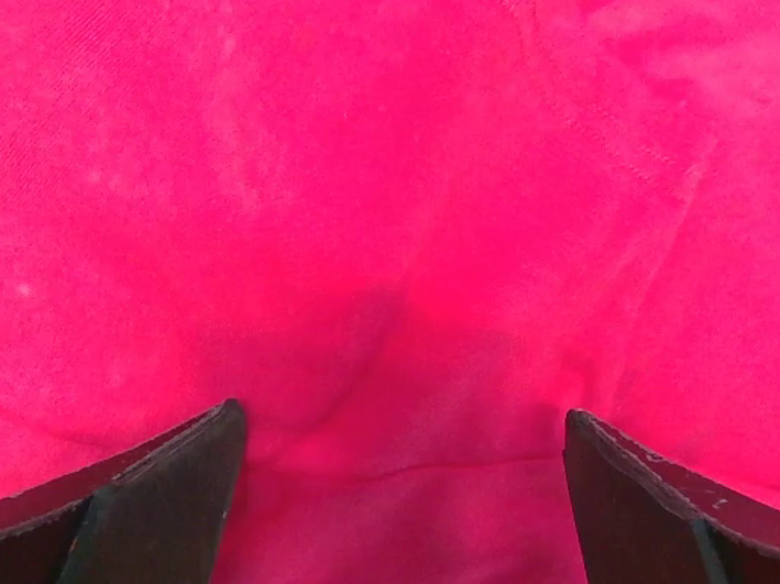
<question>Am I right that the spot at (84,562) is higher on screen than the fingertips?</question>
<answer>no</answer>
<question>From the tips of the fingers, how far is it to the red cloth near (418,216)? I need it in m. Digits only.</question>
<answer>0.053</answer>
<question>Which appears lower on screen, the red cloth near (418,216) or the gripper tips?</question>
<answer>the gripper tips</answer>
